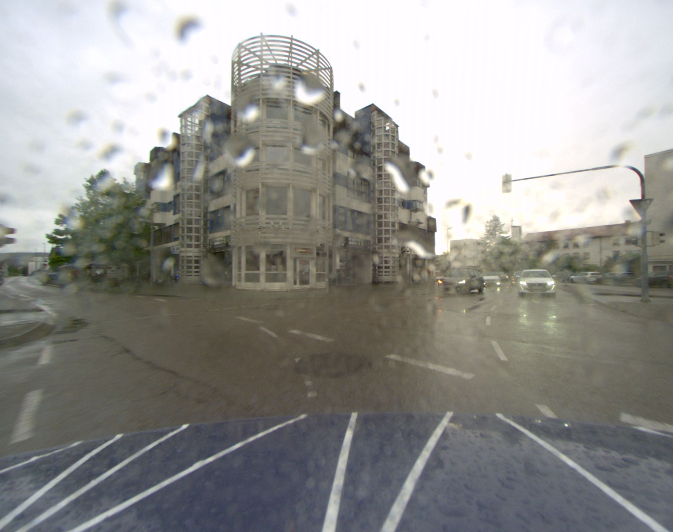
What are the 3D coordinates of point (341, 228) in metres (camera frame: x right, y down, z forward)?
(0.56, -3.38, 25.69)

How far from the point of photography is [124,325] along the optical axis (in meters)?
8.97

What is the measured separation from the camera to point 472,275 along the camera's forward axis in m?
16.8

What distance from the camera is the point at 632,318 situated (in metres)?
7.40

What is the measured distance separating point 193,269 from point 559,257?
58.4 metres

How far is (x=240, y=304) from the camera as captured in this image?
13.8 m

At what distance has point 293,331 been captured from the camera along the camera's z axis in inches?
297

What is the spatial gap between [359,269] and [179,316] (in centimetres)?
1895

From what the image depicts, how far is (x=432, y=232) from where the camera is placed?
38845 millimetres

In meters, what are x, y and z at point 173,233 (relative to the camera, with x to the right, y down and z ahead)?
(-19.19, -3.84, 35.02)

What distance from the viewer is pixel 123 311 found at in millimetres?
11949

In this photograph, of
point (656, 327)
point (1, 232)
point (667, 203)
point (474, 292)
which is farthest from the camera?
point (667, 203)

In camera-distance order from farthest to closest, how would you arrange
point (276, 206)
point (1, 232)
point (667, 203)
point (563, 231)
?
1. point (563, 231)
2. point (667, 203)
3. point (276, 206)
4. point (1, 232)

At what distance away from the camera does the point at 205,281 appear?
27.6m

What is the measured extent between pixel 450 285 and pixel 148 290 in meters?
21.2

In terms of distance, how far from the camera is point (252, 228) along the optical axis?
19854 millimetres

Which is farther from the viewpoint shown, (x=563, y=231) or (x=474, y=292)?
(x=563, y=231)

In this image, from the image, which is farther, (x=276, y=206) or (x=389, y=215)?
(x=389, y=215)

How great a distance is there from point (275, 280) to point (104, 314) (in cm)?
969

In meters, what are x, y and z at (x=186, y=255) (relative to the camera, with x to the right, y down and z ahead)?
(-13.73, -0.98, 27.09)

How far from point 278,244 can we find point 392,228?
487 inches

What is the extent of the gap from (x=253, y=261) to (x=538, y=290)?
65.4 feet
